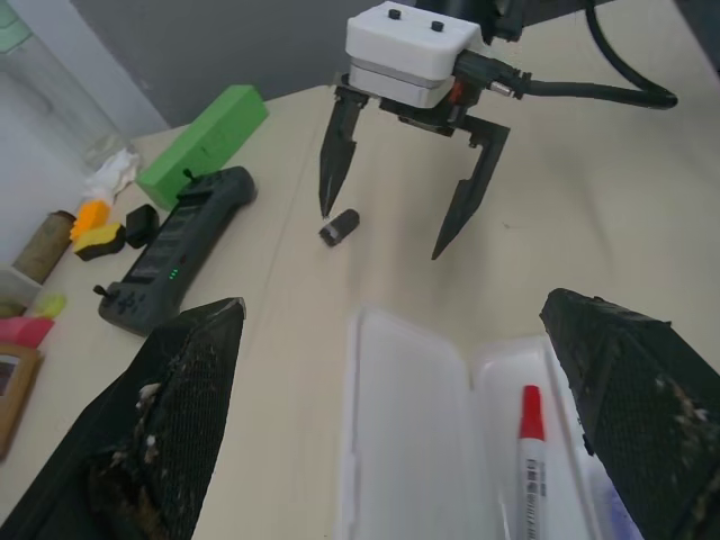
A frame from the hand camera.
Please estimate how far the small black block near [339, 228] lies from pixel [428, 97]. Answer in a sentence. A straight line from the small black block near [339, 228] to pixel [428, 97] would be 22.7 centimetres long.
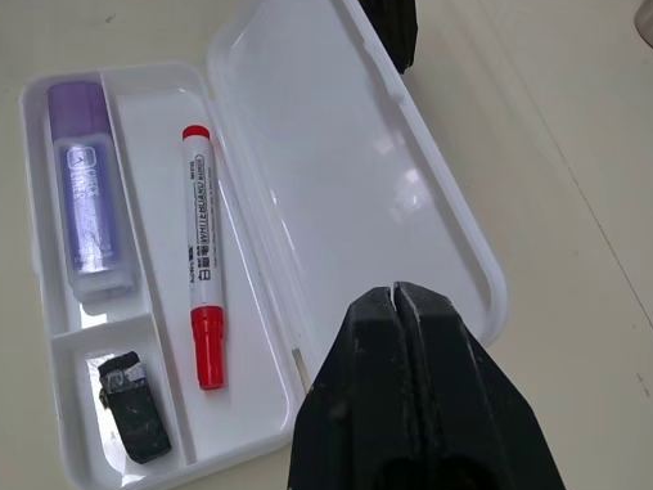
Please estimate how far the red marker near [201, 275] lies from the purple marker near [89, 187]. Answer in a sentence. A straight line from the red marker near [201, 275] to the purple marker near [89, 187] would be 6.5 centimetres long.
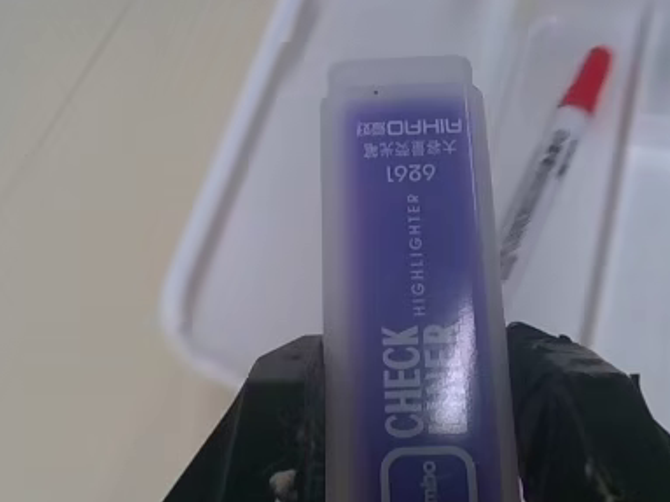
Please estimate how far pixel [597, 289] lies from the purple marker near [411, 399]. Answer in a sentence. A straight line from pixel [597, 289] to the purple marker near [411, 399] would be 16.2 centimetres long.
